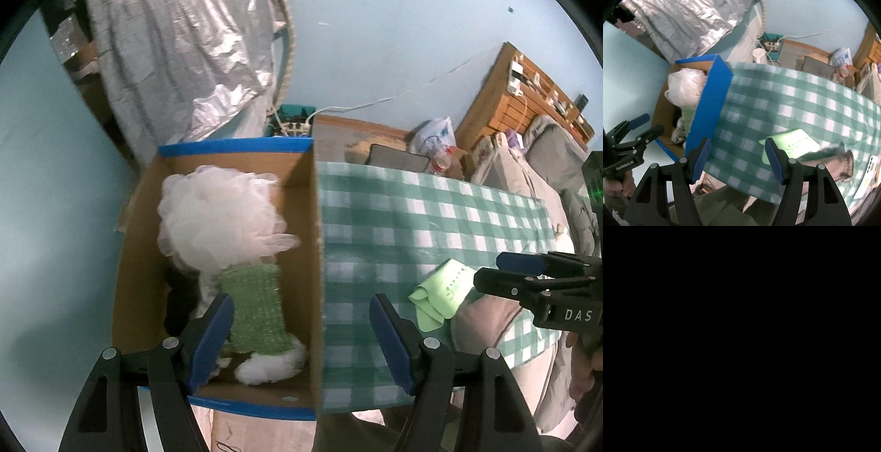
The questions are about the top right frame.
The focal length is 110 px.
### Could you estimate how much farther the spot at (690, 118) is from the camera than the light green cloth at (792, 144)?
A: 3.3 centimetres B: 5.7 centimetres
B

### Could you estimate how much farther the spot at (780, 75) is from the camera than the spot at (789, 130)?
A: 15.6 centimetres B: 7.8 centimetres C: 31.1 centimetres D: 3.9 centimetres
D

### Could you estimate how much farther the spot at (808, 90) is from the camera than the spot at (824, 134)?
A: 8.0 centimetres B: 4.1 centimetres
B

